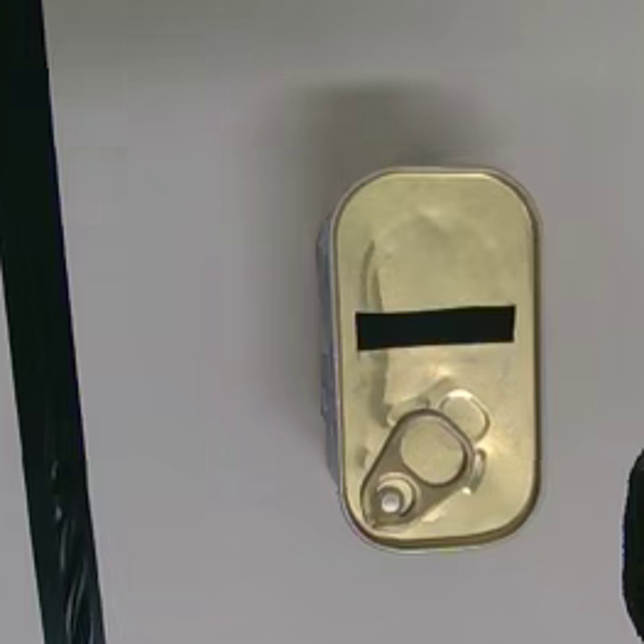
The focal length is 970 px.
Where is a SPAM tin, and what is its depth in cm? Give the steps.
Pixel: (434, 265)
Opposite edges: (430, 170), (434, 547)
Size in pixels = sqrt((434 - 430)^2 + (547 - 170)^2) = 377 px
True size ≈ 10.0 cm
Distance = focal length * true size / size in pixels = 970 * 10.0 / 377 = 25.7 cm
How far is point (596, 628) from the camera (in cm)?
32.4
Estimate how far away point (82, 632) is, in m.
0.29
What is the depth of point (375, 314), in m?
0.25
